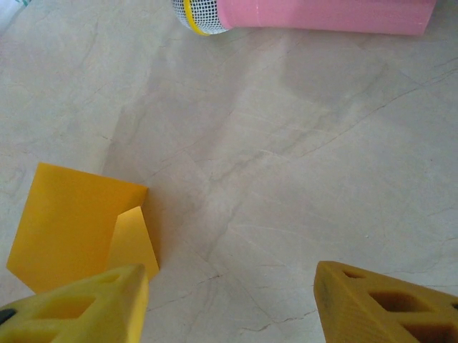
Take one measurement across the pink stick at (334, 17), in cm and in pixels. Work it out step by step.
Real span ~ 16.6 cm
Edge pixels: (177, 17), (429, 17)
Span in pixels = 429 - 177 = 252 px
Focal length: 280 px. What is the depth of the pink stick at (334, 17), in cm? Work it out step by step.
Depth = focal length * real span / span in pixels = 280 * 16.6 / 252 = 18.4 cm
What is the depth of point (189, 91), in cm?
25.9
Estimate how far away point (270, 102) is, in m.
0.219
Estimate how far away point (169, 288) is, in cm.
26.9
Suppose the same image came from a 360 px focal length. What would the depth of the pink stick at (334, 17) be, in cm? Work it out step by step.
Depth = focal length * real span / span in pixels = 360 * 16.6 / 252 = 23.7 cm
